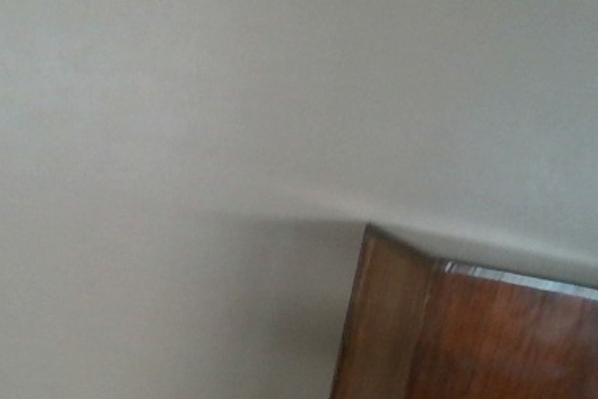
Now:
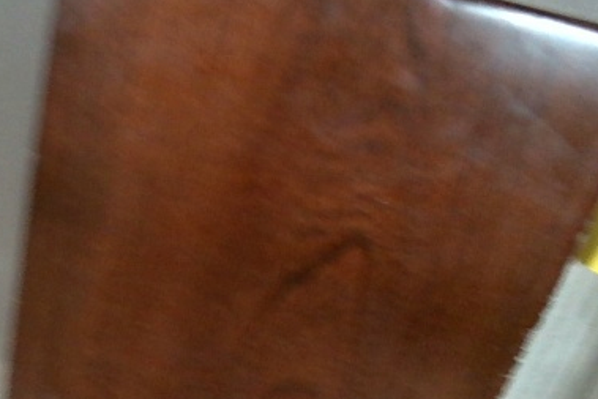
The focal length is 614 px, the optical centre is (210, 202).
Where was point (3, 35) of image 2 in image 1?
[243, 301]
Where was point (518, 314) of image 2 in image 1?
out of view
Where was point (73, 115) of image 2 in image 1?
[427, 398]
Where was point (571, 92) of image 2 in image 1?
out of view
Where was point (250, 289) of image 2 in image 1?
out of view
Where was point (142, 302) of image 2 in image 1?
out of view
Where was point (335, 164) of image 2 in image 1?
out of view
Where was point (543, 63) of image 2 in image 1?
out of view
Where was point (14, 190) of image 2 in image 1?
out of view
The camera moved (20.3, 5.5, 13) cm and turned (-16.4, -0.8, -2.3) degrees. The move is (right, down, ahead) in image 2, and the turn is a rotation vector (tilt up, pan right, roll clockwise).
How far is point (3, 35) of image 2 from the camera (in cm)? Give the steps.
Match in image 1: (243, 301)
Lens distortion: small
With the camera's turn undone = (243, 301) rotated by (16.4, 0.8, 2.3) degrees = (251, 125)
Shift in x = 251 - 3 = 248 px
Pixels from centre = 251 - 210 = 41 px
Depth = (focal length * move right - pixels from centre * move ahead) / shift = (614 * 20.3 - 41 * 13) / 248 = (12464.2 - 533) / 248 = 11931.2 / 248 = 48.1 cm
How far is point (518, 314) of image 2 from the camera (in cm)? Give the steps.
Match in image 1: out of view, so can't triangulate
Estimated depth: about 29.7 cm
